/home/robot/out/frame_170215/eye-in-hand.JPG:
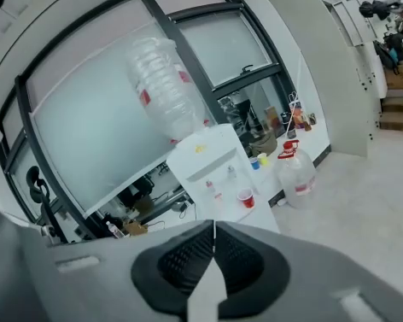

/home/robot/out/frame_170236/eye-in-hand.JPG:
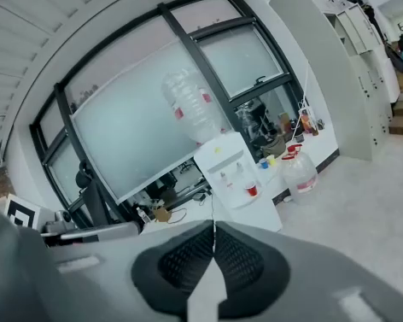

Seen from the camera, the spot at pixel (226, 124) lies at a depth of 129.8 cm.
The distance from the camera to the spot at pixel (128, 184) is 145.7 cm.
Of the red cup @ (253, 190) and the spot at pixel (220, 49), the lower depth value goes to the red cup @ (253, 190).
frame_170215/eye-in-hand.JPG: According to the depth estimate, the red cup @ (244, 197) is 56.9 cm from the camera.
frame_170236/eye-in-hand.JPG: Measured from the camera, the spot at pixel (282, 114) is 148.1 cm away.
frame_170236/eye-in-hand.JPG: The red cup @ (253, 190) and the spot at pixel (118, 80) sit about 177.8 cm from each other.
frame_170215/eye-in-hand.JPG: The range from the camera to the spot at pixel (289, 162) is 73.5 cm.
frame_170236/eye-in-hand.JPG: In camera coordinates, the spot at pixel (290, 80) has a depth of 118.3 cm.
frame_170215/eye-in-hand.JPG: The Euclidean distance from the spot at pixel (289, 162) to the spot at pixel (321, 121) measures 78.7 cm.
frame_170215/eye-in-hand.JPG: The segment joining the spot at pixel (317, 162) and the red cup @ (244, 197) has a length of 107.0 cm.
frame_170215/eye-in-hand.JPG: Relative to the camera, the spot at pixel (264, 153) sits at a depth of 98.0 cm.
